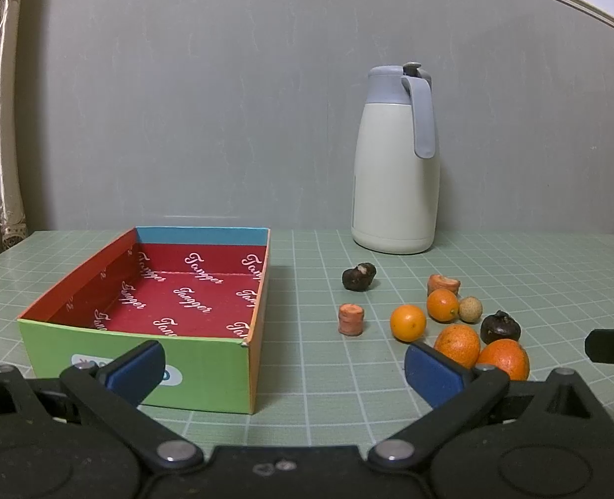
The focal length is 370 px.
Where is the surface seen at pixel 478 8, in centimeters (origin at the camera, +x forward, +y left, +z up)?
(54.7, -33.9, 46.6)

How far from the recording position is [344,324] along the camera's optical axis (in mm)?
314

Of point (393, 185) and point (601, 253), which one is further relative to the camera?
point (601, 253)

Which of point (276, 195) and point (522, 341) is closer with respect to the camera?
point (522, 341)

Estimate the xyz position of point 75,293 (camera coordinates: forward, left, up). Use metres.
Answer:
(0.272, 0.200, -0.038)

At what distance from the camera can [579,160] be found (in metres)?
0.637

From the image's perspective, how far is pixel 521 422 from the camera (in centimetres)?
6.3

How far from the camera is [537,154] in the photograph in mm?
633

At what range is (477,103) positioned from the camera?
0.604 m

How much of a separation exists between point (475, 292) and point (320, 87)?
417 millimetres

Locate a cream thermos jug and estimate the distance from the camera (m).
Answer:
(396, 164), 0.476 m

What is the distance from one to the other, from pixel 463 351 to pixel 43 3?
0.926 meters

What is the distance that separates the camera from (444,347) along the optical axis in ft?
0.825

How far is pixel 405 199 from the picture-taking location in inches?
19.26

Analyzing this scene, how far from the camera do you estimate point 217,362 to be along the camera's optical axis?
7.84 inches

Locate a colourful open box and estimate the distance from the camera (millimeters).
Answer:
(209, 371), 202 millimeters

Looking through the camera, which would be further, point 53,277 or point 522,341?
point 53,277

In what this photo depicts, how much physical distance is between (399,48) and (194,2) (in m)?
0.378

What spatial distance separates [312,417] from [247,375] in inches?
2.15
